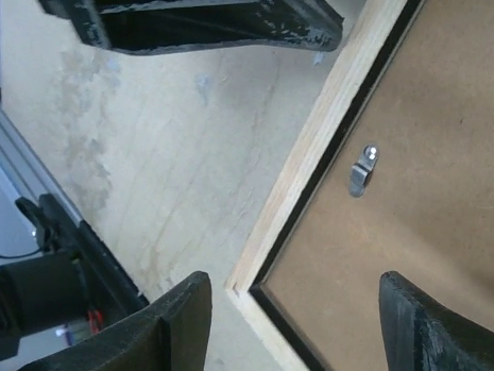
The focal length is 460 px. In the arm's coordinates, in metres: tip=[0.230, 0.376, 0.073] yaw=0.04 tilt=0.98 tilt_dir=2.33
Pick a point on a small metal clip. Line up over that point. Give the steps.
Small metal clip: pixel (361, 171)
Spot straight below the gripper: (385, 250)
Offset right in the image ≈ -0.011 m
Offset up in the image ≈ 0.031 m
Image right, in the arm's axes = (cos(yaw), sin(yaw)) = (cos(0.04), sin(0.04)) = (0.999, 0.040)
Image up, in the arm's axes = (-sin(yaw), cos(yaw)) = (-0.040, 0.999)
Move = offset right × image right + offset up × image up = -0.011 × (0.999, 0.040) + 0.031 × (-0.040, 0.999) = (-0.012, 0.031) m
Target = tip + move = (0.230, 0.376) + (-0.012, 0.031) = (0.218, 0.407) m
Length of the move = √((-0.012)² + 0.031²) = 0.033 m
Lined up to begin with (within 0.02 m)? 0.033 ≥ 0.02, so no
